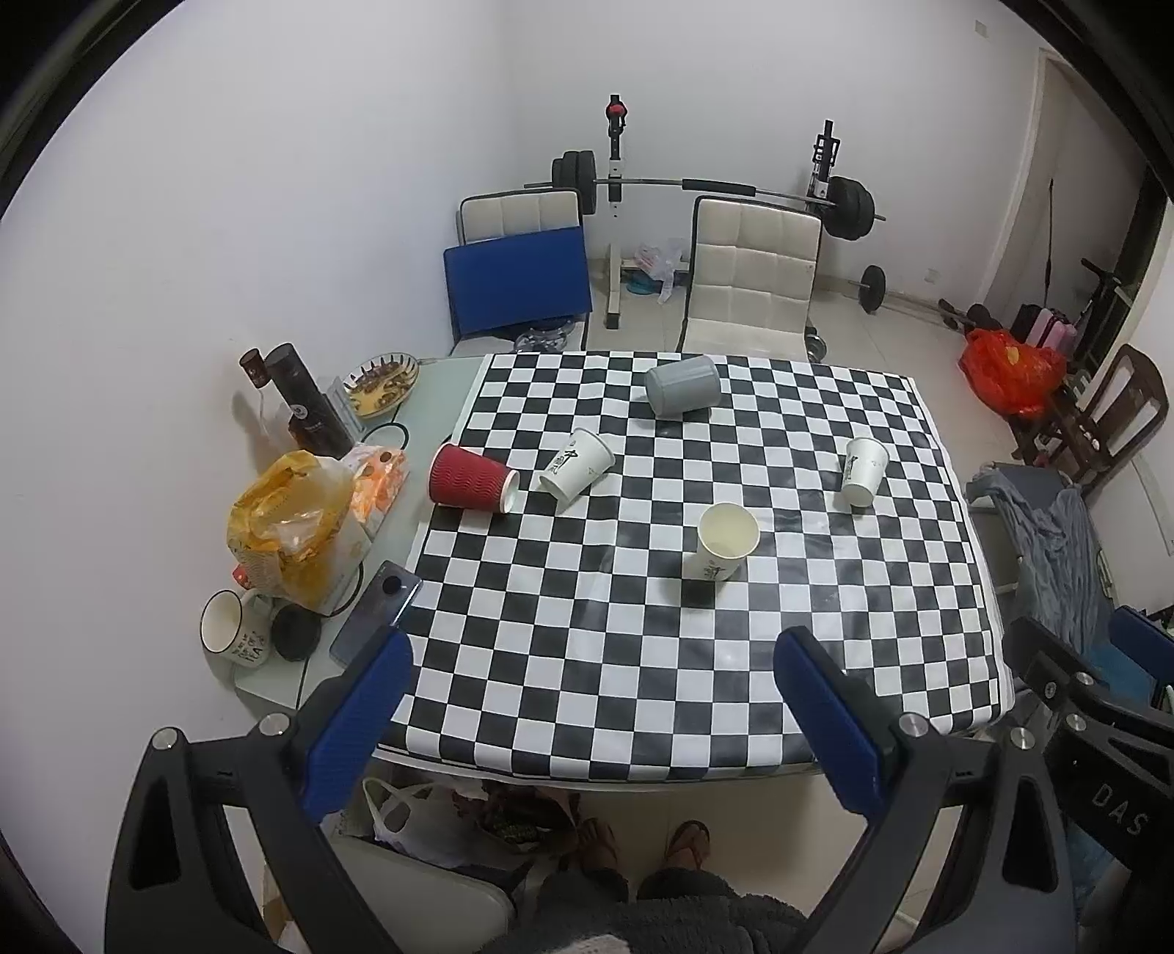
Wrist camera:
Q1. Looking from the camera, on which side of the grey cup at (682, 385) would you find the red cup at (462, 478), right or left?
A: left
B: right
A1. A

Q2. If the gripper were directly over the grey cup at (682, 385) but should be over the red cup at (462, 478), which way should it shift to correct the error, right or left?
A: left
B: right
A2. A

